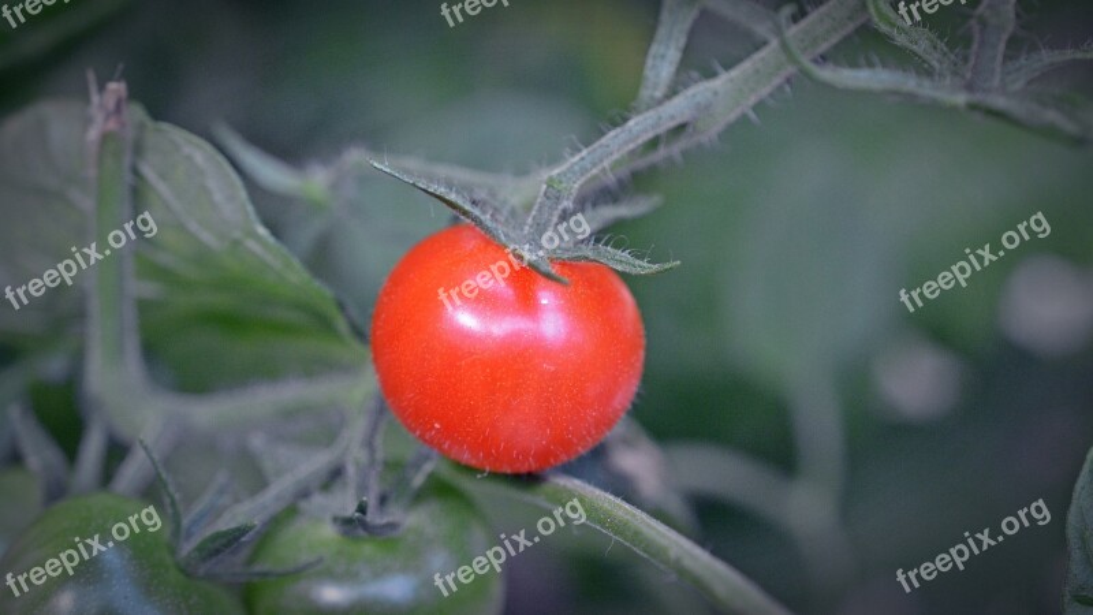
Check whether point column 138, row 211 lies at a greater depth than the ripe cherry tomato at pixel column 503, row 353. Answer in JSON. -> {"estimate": true}
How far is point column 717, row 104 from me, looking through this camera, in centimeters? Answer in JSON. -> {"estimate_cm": 17.3}
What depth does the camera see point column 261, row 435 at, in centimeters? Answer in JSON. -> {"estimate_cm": 20.7}
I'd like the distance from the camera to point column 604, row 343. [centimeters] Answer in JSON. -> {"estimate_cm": 16.8}
